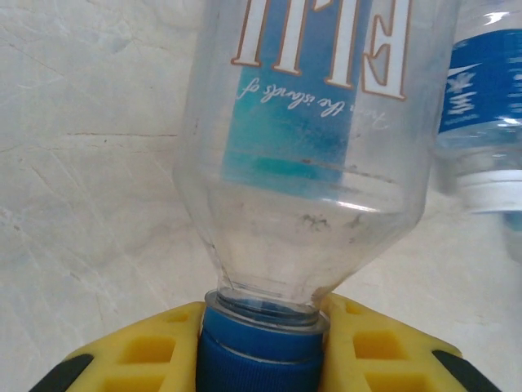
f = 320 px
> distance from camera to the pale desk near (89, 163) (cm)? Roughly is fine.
15
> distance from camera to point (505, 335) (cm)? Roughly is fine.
20
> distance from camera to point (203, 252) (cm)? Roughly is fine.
16
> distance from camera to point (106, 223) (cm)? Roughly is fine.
15
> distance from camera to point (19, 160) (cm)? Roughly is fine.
14
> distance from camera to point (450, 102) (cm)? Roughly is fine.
17
